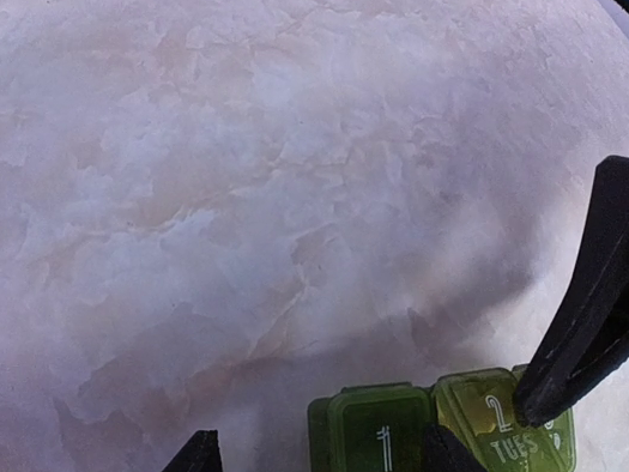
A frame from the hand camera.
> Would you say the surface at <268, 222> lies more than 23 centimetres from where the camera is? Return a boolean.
False
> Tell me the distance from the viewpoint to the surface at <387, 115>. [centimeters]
Approx. 16.6 centimetres
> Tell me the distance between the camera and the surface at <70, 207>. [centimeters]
Approx. 10.9 centimetres
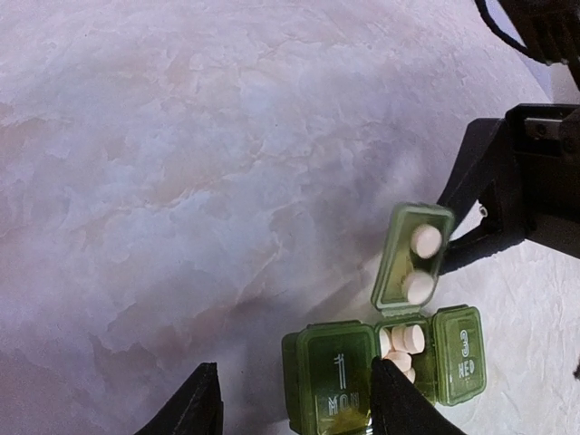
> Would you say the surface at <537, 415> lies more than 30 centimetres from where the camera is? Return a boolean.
False
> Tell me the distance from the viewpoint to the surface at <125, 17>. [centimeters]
Approx. 14.0 centimetres
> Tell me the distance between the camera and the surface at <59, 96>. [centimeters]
Approx. 11.2 centimetres
